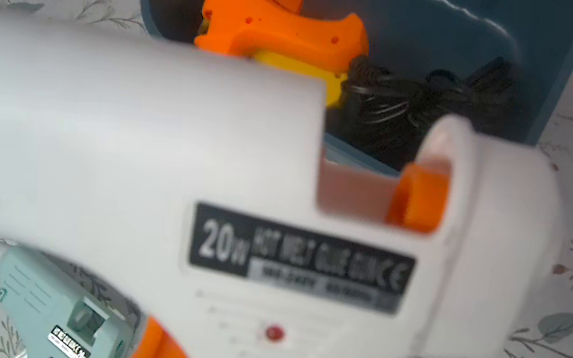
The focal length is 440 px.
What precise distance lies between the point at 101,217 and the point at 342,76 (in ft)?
0.794

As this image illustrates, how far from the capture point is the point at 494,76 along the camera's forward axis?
0.911ft

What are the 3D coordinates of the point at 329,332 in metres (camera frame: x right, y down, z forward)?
(0.006, 0.018, 0.055)

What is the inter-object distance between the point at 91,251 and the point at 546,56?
29.4cm

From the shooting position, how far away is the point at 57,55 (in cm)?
5.0

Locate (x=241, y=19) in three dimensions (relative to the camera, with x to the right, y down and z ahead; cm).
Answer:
(-2.7, -9.2, 27.9)

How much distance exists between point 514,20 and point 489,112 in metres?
0.070

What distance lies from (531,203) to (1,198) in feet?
0.203

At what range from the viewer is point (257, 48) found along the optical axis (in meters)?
0.282

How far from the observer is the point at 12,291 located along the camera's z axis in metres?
0.273

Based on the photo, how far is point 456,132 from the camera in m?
0.054

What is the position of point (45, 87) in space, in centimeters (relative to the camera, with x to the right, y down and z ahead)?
(-2.6, -0.9, 4.9)

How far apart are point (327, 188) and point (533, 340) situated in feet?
0.853

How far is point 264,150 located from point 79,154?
0.021 meters

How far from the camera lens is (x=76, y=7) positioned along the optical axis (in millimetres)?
365

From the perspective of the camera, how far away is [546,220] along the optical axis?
0.162ft

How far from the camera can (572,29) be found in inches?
9.53

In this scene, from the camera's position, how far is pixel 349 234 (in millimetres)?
51
